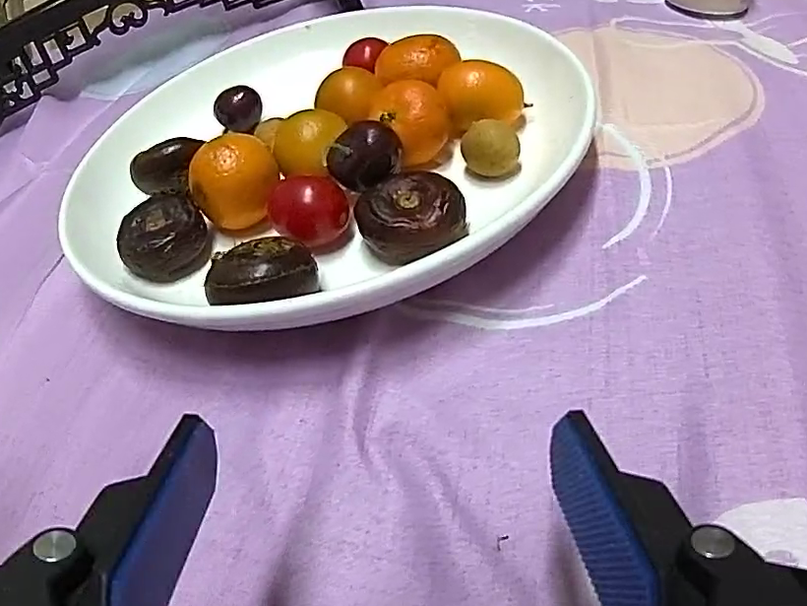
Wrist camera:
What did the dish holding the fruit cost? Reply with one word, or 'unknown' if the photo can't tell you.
Unknown
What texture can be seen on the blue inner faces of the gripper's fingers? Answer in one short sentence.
They have fine parallel ridges.
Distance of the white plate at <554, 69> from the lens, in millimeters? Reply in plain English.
Approximately 274 millimetres.
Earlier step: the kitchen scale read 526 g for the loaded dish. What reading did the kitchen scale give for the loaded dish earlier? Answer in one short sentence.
The scale read 526 g.
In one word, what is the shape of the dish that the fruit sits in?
Oval
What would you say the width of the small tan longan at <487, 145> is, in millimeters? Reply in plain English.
Approximately 25 millimetres.
